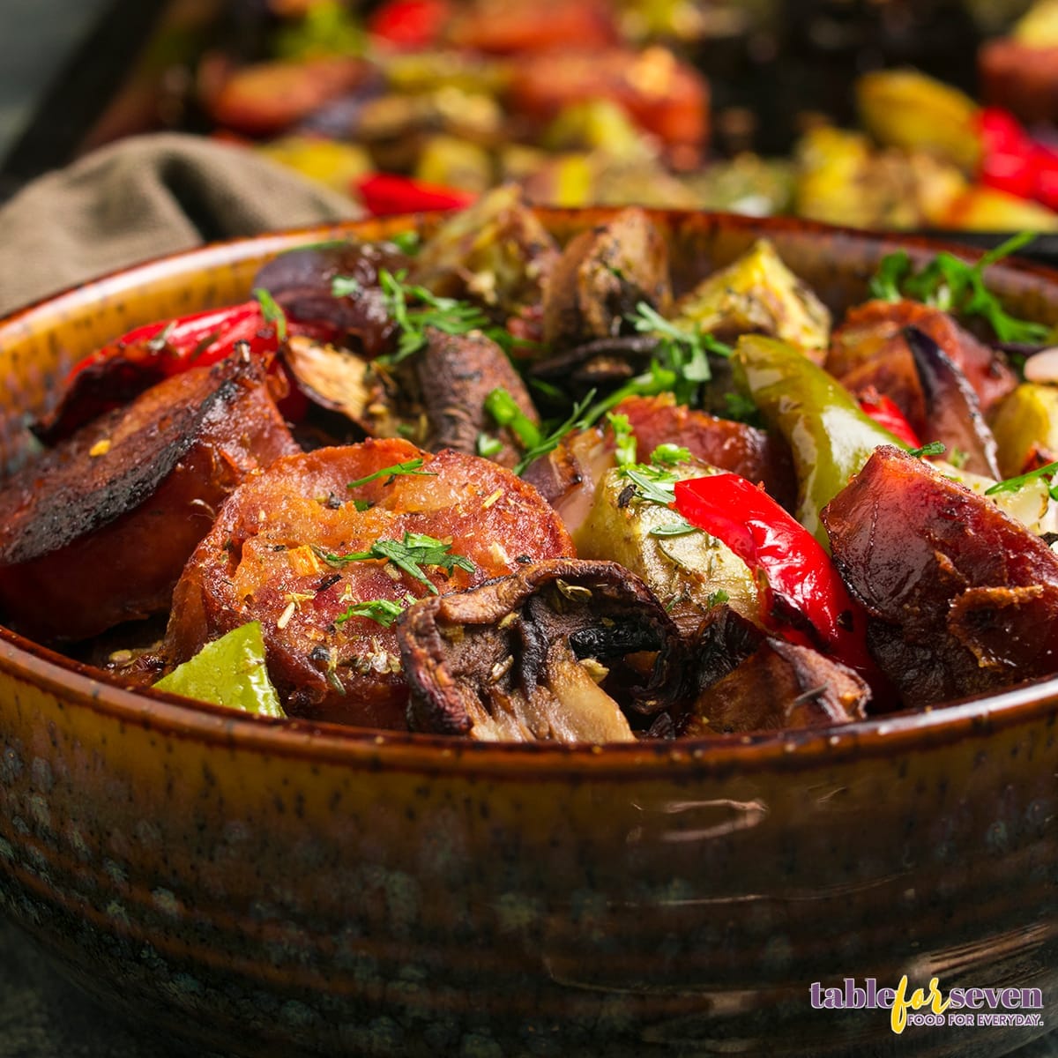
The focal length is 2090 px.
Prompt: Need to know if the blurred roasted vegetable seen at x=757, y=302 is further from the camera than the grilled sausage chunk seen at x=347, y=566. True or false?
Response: true

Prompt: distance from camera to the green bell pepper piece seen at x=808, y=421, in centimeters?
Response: 24.2cm

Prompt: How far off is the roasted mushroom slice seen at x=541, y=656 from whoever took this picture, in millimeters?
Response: 206mm

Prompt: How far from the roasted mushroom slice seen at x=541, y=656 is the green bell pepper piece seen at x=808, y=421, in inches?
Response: 2.1in

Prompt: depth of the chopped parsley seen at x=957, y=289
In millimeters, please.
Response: 290mm

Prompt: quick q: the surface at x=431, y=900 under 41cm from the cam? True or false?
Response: true

